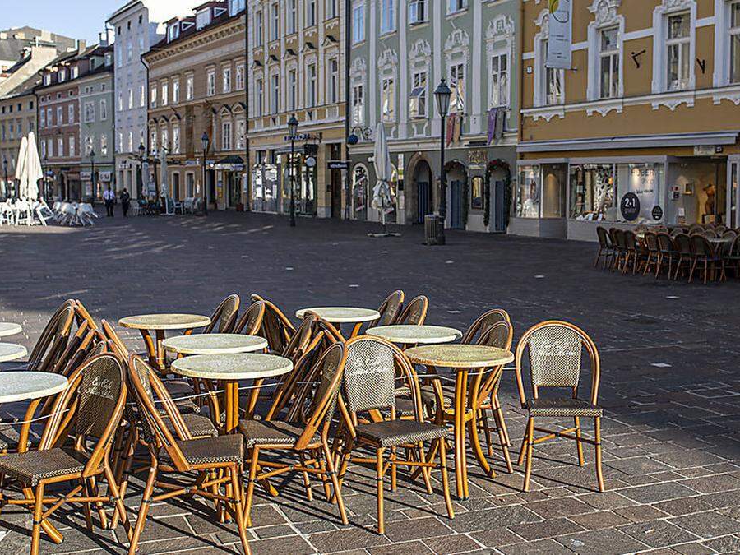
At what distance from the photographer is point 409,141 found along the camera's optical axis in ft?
130

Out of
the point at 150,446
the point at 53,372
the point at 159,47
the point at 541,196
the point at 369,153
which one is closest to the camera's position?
the point at 150,446

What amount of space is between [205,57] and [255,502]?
194ft

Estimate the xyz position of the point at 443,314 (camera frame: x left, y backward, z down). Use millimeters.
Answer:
(-974, -13652, 490)

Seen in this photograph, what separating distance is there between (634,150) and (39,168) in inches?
997

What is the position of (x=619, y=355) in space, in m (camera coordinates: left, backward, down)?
(-2.53, -10.40, 0.79)

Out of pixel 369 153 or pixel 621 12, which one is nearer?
pixel 621 12

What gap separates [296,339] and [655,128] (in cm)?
2250

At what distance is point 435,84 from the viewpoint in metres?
37.8

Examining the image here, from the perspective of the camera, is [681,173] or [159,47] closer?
[681,173]

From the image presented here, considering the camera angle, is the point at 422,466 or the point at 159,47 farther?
the point at 159,47

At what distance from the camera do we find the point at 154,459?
497 centimetres

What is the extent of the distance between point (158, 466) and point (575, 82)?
88.6 ft

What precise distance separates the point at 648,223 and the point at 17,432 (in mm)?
22491

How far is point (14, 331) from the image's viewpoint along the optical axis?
734cm

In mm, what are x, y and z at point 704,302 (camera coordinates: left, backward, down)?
(-4916, -15027, 363)

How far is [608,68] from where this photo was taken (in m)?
29.0

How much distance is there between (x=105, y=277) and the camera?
1862cm

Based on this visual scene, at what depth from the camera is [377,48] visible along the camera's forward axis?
42.5 meters

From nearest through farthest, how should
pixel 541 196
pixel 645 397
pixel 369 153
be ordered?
pixel 645 397, pixel 541 196, pixel 369 153

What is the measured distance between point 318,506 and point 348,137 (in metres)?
40.0

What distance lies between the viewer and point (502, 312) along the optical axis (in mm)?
6542

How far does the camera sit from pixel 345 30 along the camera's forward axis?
1783 inches
